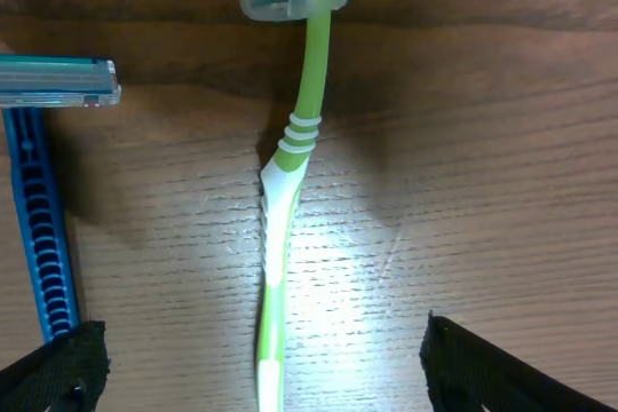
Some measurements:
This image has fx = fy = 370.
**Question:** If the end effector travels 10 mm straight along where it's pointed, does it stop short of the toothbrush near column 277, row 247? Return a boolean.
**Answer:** true

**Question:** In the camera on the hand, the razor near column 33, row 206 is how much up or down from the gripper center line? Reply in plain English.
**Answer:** To bring the jaws onto the razor near column 33, row 206 vertically in the wrist view, the gripper should travel 27 mm up.

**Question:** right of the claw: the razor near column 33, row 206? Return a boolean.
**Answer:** false

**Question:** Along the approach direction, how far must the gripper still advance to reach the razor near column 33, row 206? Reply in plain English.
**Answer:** The approach depth from the fingertips to the razor near column 33, row 206 is about 21 mm.

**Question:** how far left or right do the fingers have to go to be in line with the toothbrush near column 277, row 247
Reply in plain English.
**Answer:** The left/right displacement of the toothbrush near column 277, row 247 relative to the tool tip is 7 mm right.

